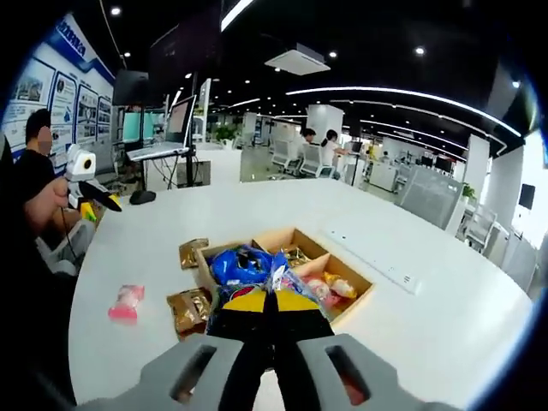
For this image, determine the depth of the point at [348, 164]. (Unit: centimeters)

333.7

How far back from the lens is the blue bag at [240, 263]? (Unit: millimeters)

198

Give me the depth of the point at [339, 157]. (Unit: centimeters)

314.7

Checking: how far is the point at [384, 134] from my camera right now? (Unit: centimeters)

456.6

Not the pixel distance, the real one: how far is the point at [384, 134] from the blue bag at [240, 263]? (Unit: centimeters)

620.7

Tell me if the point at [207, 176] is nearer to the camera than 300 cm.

yes

